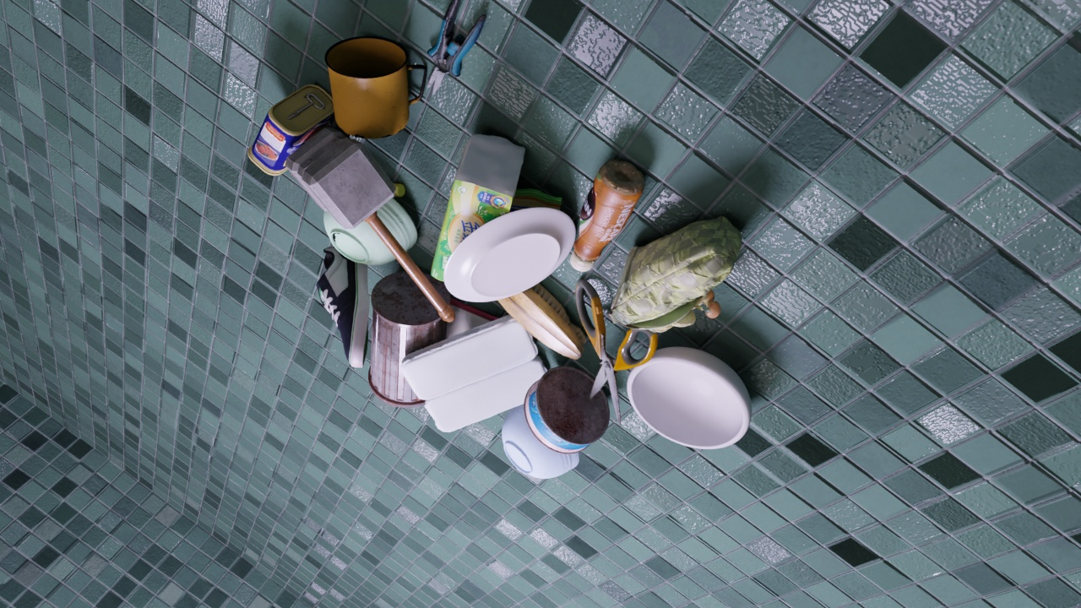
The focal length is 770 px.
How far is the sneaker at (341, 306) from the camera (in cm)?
120.6
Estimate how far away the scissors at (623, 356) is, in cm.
110.2
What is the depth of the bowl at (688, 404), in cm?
109.4
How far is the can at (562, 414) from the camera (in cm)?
120.2
